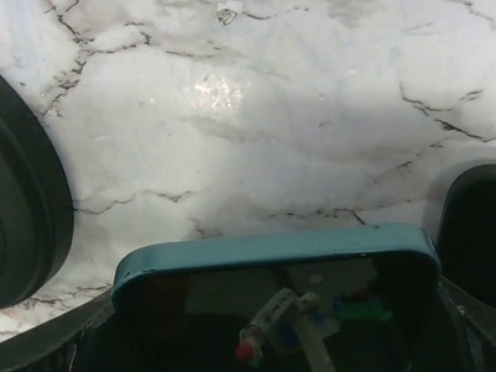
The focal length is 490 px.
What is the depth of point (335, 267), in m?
0.11
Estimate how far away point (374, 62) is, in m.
0.12
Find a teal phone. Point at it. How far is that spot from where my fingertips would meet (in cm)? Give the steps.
Where the fingertips would meet: at (287, 274), depth ≈ 14.9 cm
Teal phone: at (275, 340), depth ≈ 12.6 cm
Forward = object depth − fingertip depth = 12.6 − 14.9 = -2.3 cm
Right of the fingertips ≈ -0.2 cm
Down from the fingertips ≈ 1.4 cm
Distance = √(forward² + right² + down²) = √((-2.3)² + (-0.2)² + 1.4²) = 2.7 cm
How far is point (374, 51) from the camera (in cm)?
12.3
